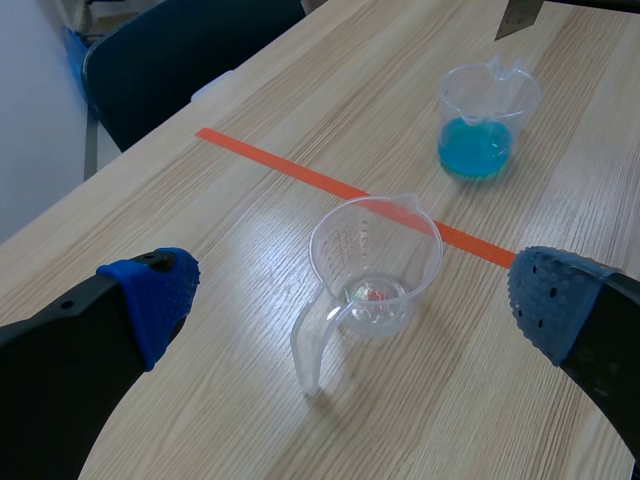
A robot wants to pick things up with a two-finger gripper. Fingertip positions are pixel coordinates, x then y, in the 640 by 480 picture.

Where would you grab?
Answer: [[295, 317], [359, 290]]

